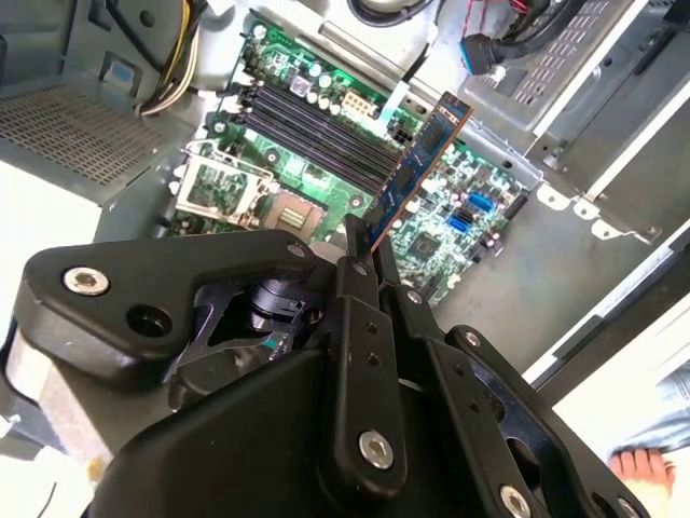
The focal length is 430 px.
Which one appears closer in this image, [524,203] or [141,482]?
[141,482]

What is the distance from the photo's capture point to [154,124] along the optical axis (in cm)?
29.5

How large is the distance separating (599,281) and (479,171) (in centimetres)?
12.6

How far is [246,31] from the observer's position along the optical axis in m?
0.293

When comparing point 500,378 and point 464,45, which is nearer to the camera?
point 500,378

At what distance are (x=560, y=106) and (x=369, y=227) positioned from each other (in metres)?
0.108

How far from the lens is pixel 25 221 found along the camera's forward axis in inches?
7.80

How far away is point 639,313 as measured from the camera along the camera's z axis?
21.1 cm

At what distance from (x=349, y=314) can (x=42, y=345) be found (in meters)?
0.056

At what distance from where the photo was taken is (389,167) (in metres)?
0.327

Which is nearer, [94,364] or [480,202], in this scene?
[94,364]

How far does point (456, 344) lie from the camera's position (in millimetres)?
114

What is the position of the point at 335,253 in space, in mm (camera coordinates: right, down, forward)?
(-3, -2, 136)

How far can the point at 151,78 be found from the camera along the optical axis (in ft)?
1.006

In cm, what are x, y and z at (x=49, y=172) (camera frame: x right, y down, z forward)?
(-13.7, -4.0, 19.6)

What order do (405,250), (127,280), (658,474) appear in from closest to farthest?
(127,280)
(405,250)
(658,474)

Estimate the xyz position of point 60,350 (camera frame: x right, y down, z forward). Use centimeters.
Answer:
(-4.4, 1.4, 6.5)

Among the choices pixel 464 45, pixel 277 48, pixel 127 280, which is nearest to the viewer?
pixel 127 280

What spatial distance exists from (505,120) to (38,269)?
0.736 ft

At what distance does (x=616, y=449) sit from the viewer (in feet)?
2.769

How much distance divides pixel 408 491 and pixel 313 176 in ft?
0.946

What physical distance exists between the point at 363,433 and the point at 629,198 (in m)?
0.253

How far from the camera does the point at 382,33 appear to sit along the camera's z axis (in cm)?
29.8
